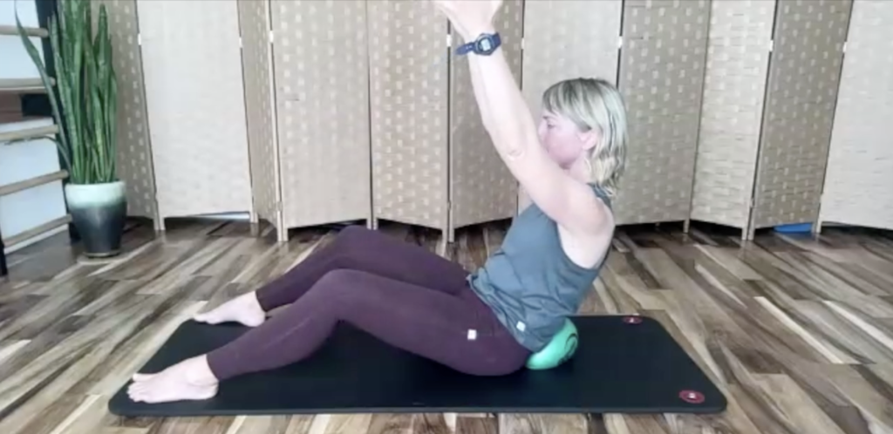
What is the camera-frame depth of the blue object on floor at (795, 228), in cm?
382.6
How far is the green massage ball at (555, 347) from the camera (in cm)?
197.8
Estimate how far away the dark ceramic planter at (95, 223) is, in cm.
318.6
